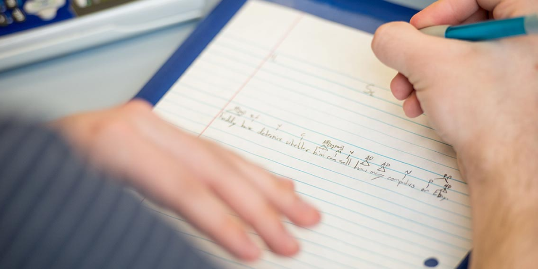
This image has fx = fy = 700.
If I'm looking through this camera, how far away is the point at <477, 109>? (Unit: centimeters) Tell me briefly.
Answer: Maybe 43.4 cm.
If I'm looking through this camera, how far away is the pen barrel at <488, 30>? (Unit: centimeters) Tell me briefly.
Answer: Maybe 43.5 cm.
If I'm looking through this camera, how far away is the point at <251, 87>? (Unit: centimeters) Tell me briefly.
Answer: Maybe 50.4 cm.
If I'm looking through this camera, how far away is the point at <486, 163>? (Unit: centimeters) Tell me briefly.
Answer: Maybe 42.5 cm.
